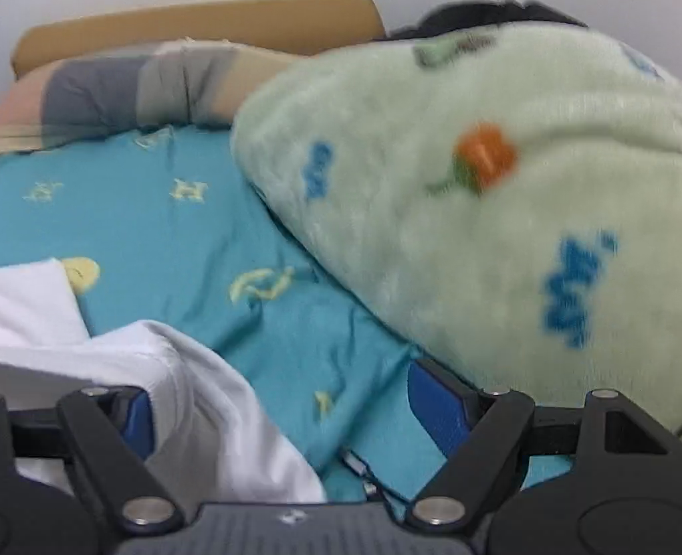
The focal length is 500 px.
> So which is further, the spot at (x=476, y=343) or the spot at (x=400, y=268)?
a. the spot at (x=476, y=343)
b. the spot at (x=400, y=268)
b. the spot at (x=400, y=268)
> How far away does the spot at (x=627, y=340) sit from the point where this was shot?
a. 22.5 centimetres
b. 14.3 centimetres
a. 22.5 centimetres
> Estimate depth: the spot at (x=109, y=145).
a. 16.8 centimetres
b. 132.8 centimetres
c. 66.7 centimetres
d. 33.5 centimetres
c. 66.7 centimetres
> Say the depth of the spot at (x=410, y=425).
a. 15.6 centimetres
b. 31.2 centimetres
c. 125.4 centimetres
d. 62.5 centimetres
b. 31.2 centimetres
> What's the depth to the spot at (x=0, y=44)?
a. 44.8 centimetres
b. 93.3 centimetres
b. 93.3 centimetres
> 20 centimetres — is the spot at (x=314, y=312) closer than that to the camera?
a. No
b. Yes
a. No
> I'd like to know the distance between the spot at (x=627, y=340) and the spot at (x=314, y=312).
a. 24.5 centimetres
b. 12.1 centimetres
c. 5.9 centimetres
a. 24.5 centimetres
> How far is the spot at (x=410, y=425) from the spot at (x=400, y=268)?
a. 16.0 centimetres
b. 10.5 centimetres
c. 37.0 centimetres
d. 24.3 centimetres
b. 10.5 centimetres
